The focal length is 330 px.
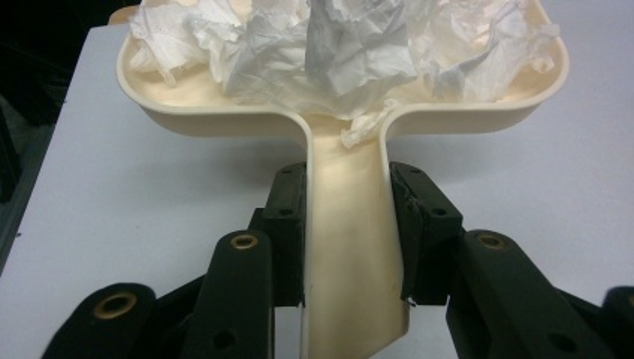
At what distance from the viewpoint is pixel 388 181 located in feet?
0.308

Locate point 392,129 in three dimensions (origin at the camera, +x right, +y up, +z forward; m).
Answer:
(0.025, 0.017, 0.108)

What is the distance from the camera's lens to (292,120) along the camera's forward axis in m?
0.100

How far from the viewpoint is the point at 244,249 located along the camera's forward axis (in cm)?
6.7

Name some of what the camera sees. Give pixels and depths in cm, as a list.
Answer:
- paper (352,45): 10.6 cm
- flat handle (347,269): 9.0 cm
- pan (479,112): 10.5 cm

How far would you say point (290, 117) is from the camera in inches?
3.92

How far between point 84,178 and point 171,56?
0.456 feet

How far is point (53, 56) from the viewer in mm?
1141

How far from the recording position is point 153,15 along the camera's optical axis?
0.131 metres

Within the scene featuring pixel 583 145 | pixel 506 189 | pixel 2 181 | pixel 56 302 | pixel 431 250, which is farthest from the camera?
pixel 2 181

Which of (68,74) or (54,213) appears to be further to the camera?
(68,74)

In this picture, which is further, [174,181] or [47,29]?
[47,29]

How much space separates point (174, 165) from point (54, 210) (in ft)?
0.243

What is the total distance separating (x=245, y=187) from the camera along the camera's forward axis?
0.203 m

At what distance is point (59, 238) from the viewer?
184 millimetres

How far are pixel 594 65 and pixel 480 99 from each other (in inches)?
9.81

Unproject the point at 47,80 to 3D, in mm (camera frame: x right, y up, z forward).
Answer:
(-964, 356, 1148)

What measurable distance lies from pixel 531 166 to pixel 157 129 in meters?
0.259
